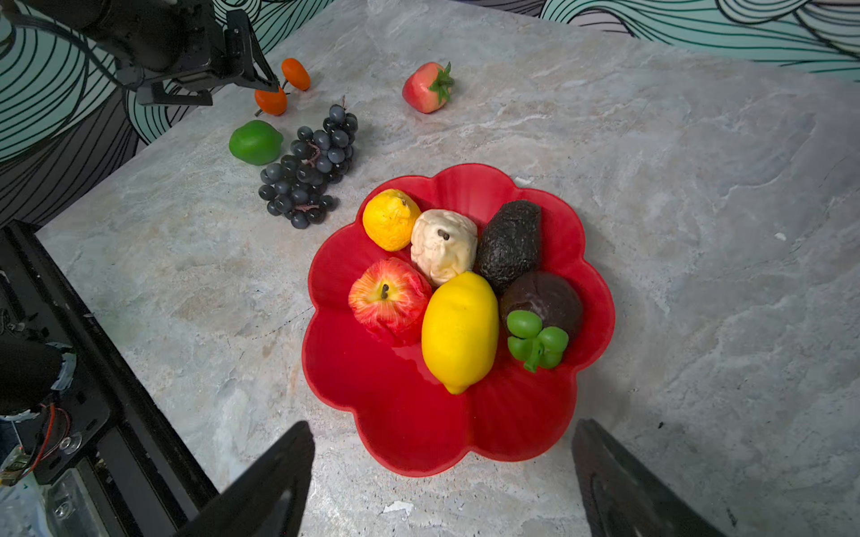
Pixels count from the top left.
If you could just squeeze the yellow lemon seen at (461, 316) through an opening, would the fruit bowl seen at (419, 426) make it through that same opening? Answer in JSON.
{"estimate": "no"}
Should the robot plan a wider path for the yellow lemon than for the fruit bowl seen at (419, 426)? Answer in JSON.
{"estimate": "no"}
